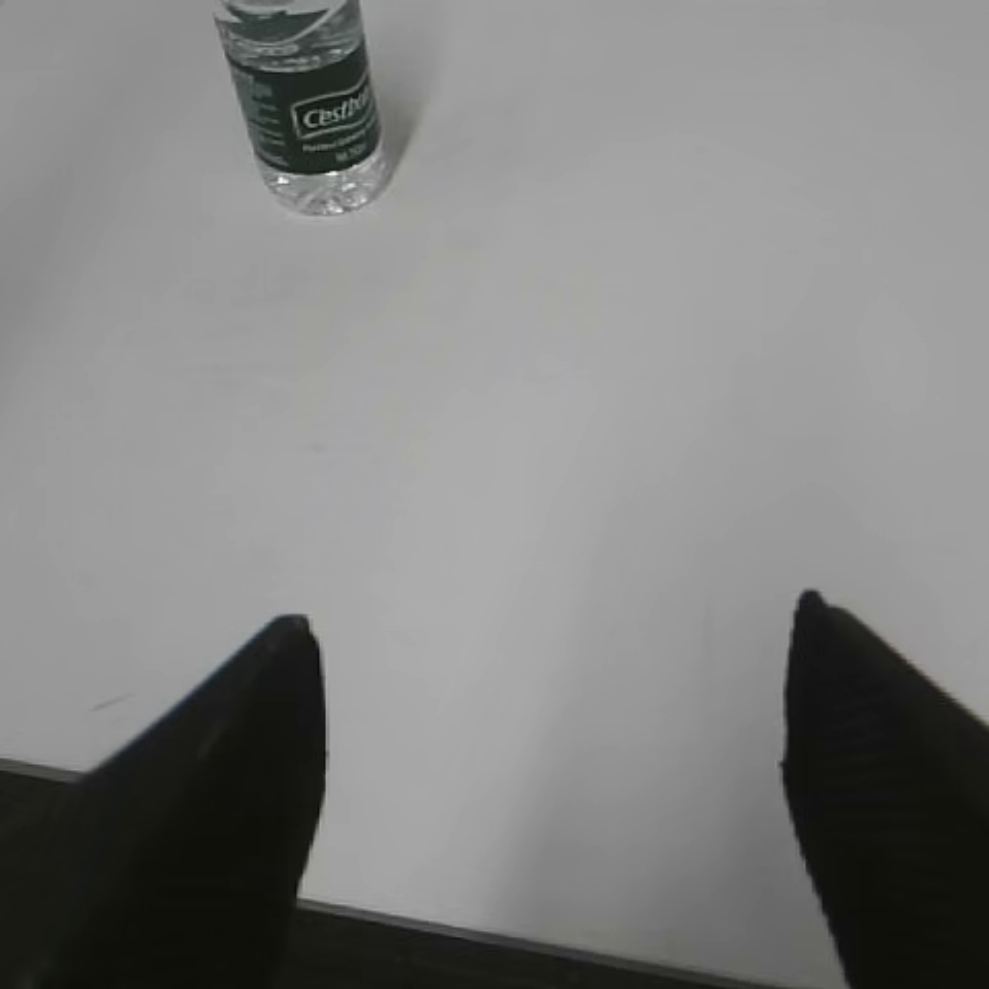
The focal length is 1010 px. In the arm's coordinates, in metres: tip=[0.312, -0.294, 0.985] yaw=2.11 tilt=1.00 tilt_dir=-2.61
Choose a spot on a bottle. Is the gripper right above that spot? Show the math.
Bottle: at (308, 114)
Going straight down, the gripper lands at: (538, 938)
Gap right in the picture ≈ -0.097 m
Gap up in the picture ≈ 0.323 m
Picture right, in the arm's axes = (cos(yaw), sin(yaw)) = (cos(2.11), sin(2.11)) = (-0.513, 0.858)
Picture up, in the arm's axes = (-sin(yaw), cos(yaw)) = (-0.858, -0.513)
Move = gap right × picture right + gap up × picture up = -0.097 × (-0.513, 0.858) + 0.323 × (-0.858, -0.513) = (-0.227, -0.249) m
New position = tip + move = (0.312, -0.294) + (-0.227, -0.249) = (0.085, -0.543) m
Length of the move = √((-0.227)² + (-0.249)²) = 0.337 m
Lined up (within 0.02 m)? 0.337 ≥ 0.02, so no
